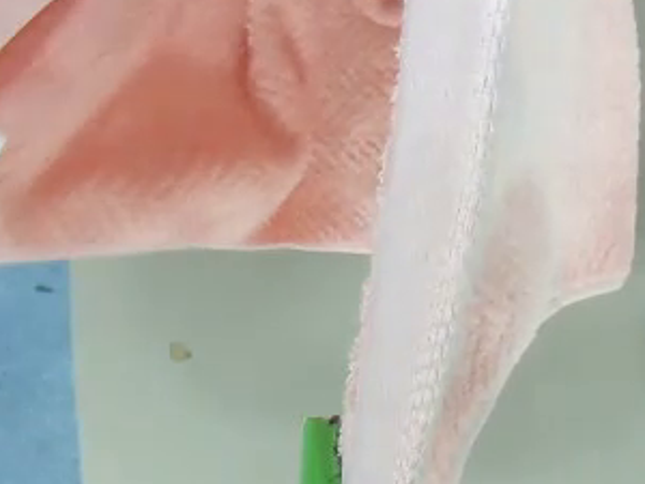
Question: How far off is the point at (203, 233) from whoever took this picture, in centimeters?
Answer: 48.0 centimeters

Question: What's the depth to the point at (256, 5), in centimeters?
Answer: 46.5 centimeters

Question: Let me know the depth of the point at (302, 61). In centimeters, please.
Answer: 46.8 centimeters

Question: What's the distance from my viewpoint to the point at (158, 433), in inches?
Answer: 24.8 inches

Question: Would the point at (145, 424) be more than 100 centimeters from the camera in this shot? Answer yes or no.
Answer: No

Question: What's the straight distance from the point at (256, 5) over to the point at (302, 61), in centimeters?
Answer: 4.5 centimeters

